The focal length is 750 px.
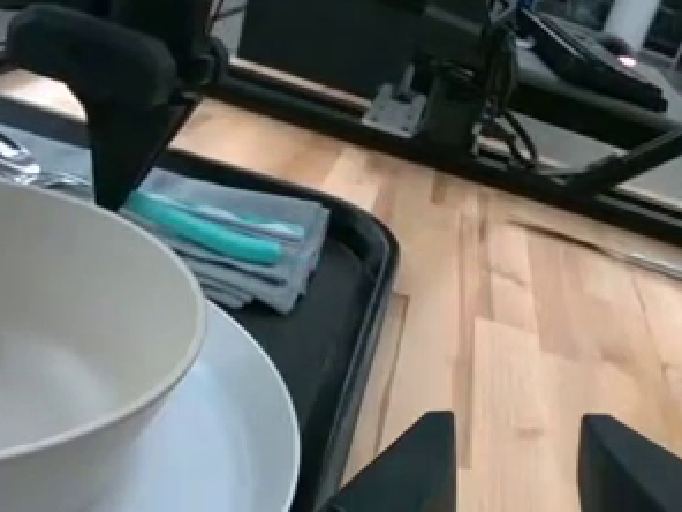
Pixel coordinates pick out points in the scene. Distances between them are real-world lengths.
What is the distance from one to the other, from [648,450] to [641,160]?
0.759 m

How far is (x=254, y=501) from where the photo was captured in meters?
0.262

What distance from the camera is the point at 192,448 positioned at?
0.937ft

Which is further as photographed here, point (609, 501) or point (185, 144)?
point (185, 144)

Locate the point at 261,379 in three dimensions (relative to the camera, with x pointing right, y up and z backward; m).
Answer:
(-0.031, -0.051, -0.309)

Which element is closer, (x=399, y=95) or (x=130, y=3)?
(x=130, y=3)

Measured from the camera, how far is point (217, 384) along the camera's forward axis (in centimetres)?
31.8

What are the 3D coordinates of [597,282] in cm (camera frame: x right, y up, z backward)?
(21.3, -2.1, -59.6)

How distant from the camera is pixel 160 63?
361 mm

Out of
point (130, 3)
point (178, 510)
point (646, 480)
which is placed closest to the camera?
point (646, 480)

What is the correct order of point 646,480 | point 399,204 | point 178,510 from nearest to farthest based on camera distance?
point 646,480 < point 178,510 < point 399,204

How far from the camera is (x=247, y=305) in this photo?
0.409m

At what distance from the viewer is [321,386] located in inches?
14.17

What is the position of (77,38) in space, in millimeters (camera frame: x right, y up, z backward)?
(-112, 93, -349)

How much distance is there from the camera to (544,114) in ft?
3.294

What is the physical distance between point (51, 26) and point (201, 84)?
87 mm

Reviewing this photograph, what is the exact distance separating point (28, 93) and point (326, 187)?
24.7 cm

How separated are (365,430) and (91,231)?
14.7 cm

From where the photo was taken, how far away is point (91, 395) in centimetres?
30.2

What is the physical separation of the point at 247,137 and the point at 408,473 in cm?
64.9

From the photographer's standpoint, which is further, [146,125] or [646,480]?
[146,125]

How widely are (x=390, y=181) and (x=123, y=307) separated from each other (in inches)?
16.66

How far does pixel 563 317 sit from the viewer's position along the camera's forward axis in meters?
0.523
